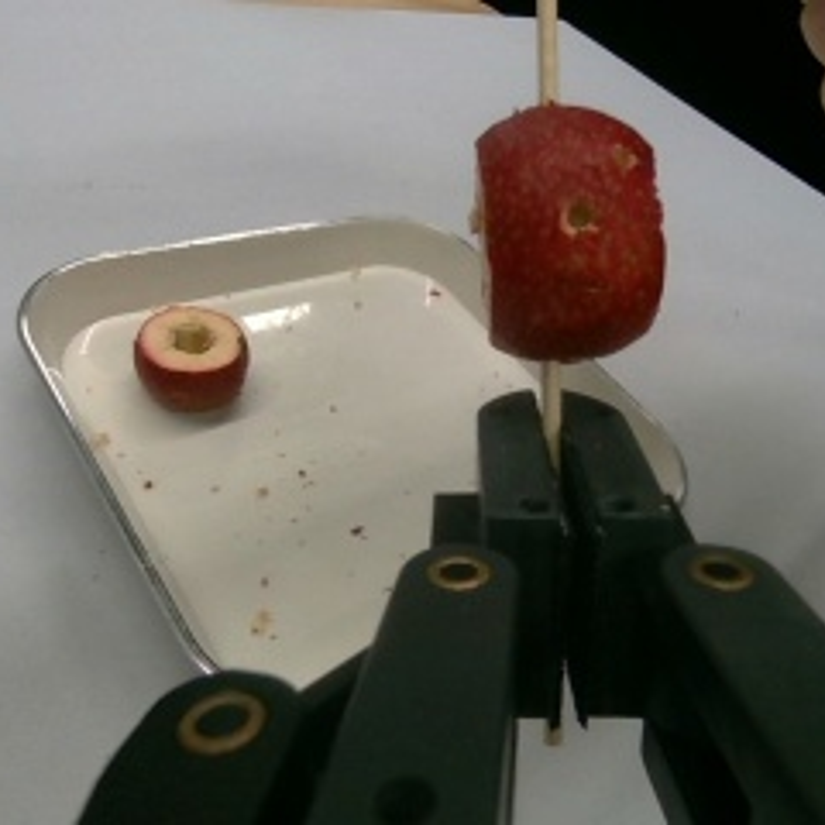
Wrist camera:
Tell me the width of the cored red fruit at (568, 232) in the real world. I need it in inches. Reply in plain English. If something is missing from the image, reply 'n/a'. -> I'd say 0.8 inches.
